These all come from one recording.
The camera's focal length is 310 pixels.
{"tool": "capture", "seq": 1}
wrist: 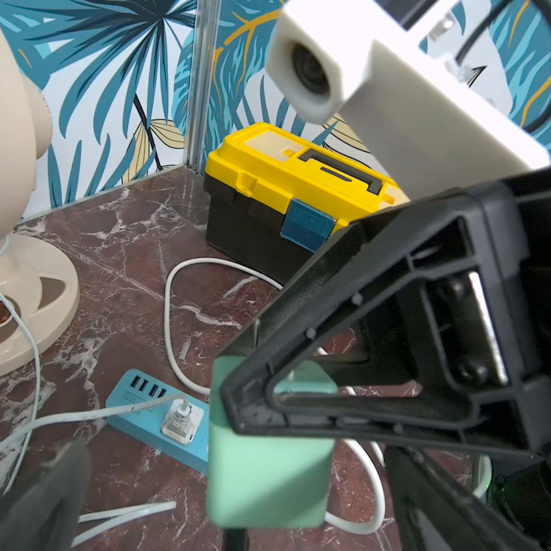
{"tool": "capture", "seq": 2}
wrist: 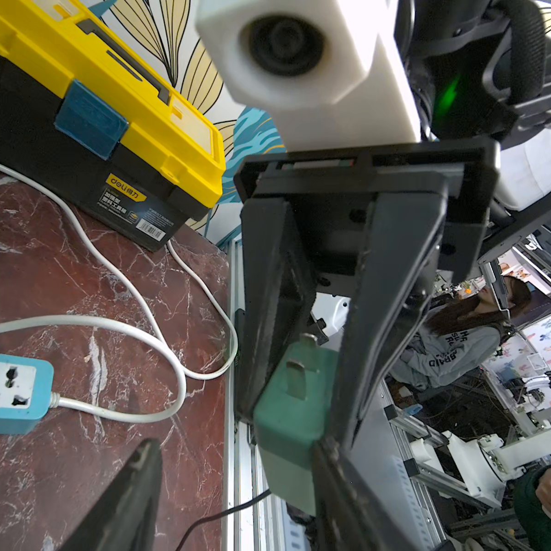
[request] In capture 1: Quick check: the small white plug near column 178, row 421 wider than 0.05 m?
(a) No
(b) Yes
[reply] a
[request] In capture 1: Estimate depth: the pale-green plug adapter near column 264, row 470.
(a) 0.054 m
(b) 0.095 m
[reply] b
